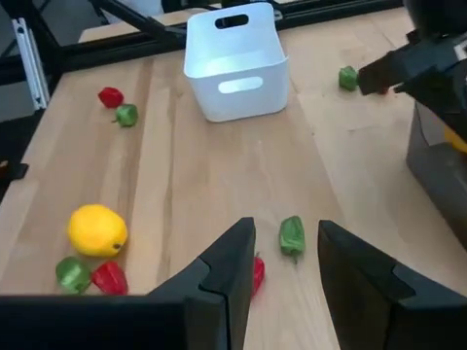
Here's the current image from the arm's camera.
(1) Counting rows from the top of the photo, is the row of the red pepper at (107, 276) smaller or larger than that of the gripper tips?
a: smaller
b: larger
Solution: b
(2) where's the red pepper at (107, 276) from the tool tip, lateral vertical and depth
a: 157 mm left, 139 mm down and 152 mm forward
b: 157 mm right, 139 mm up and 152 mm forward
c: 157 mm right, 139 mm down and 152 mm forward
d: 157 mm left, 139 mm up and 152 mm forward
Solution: a
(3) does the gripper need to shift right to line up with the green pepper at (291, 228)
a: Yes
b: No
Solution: a
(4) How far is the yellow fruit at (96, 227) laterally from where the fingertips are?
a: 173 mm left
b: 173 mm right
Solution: a
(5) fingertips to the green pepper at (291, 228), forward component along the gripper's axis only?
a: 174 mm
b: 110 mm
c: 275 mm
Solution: a
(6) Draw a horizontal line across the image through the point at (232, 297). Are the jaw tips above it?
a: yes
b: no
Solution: a
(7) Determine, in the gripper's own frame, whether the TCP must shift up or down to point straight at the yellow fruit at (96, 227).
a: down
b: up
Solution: a
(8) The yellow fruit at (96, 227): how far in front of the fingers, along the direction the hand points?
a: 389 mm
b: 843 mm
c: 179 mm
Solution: c
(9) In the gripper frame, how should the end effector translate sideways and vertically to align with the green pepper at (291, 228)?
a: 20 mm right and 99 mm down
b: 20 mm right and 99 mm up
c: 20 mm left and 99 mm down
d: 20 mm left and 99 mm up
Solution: a
